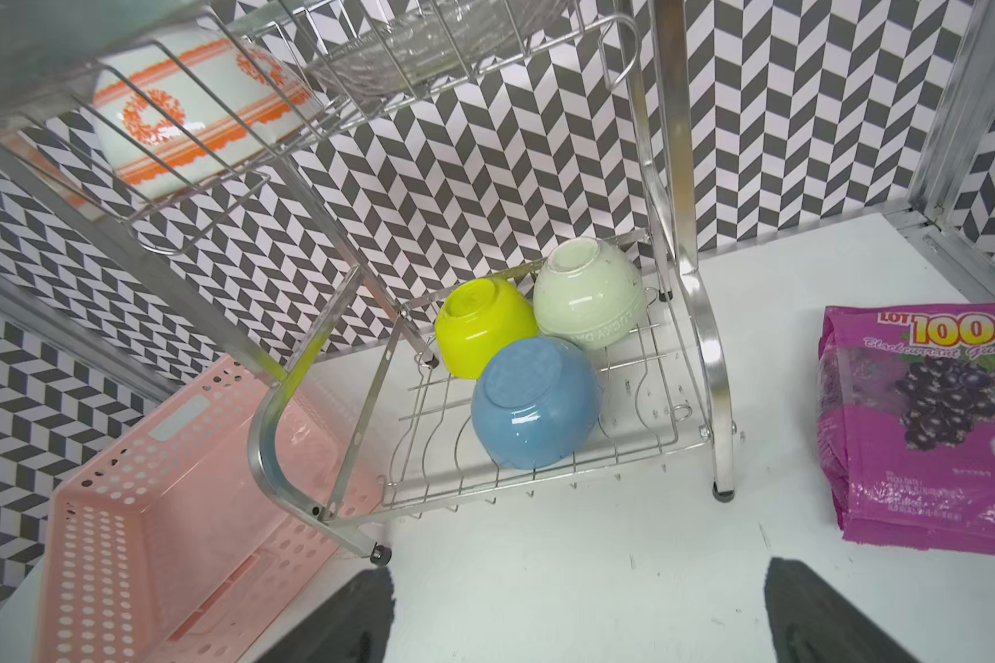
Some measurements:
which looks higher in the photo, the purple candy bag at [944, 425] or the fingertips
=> the purple candy bag at [944, 425]
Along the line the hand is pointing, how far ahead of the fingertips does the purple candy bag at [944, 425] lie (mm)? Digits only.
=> 127
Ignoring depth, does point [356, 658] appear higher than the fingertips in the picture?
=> no
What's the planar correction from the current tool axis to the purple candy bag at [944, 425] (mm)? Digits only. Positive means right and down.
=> (243, 51)
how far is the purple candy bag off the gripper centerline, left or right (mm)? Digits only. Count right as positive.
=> 243
